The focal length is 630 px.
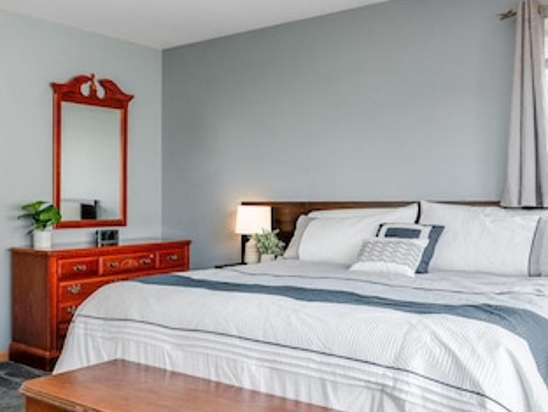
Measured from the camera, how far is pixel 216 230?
550 centimetres

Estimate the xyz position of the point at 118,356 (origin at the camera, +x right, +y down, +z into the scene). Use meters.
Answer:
(-0.70, 0.67, 2.74)

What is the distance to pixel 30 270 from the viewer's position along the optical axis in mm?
4363

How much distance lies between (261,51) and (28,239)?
2.40m

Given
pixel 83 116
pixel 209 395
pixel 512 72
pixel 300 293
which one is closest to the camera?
pixel 209 395

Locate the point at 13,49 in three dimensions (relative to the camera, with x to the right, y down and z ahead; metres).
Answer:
(-1.94, -1.16, 4.53)

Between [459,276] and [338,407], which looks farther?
[459,276]

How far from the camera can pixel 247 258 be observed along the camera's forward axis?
494 cm

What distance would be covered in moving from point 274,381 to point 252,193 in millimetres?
3069

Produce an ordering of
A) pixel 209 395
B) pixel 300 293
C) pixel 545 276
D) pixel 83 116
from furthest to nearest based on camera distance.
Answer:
1. pixel 83 116
2. pixel 545 276
3. pixel 300 293
4. pixel 209 395

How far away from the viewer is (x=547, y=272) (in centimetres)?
335

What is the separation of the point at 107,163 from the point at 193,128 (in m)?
0.85

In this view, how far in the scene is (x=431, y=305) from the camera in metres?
2.42

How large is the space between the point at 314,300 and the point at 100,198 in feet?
10.5

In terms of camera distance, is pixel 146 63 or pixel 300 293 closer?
pixel 300 293

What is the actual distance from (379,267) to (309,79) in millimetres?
1971

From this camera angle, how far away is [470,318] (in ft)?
7.18

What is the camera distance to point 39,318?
4.28 m

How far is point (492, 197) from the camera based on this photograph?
13.7ft

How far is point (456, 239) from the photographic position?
3.66 m

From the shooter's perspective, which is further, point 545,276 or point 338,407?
point 545,276

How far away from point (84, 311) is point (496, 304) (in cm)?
182

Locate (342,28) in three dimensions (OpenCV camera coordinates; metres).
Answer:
(0.49, -1.31, 4.77)
